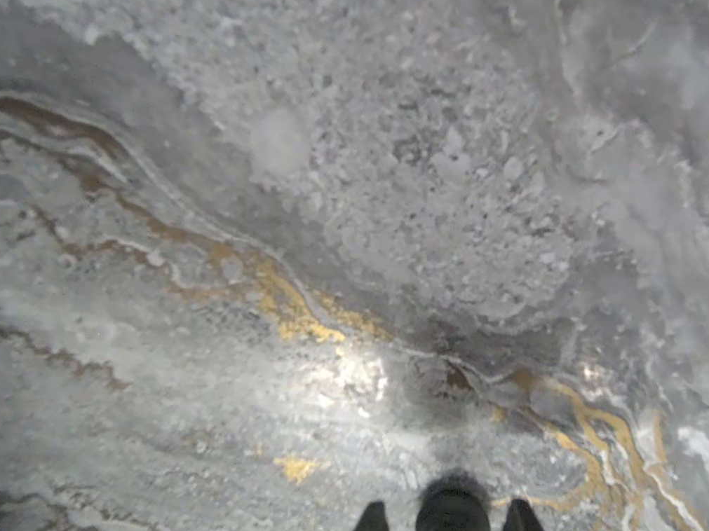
- distant one of point x=515, y=52, point x=348, y=506: point x=348, y=506
- extra camera distance point x=73, y=279 compared to point x=164, y=8 (cm): 2.3
- point x=179, y=174 depth from viewpoint (cm): 10.7
- camera range to point x=139, y=183 (cm): 10.9
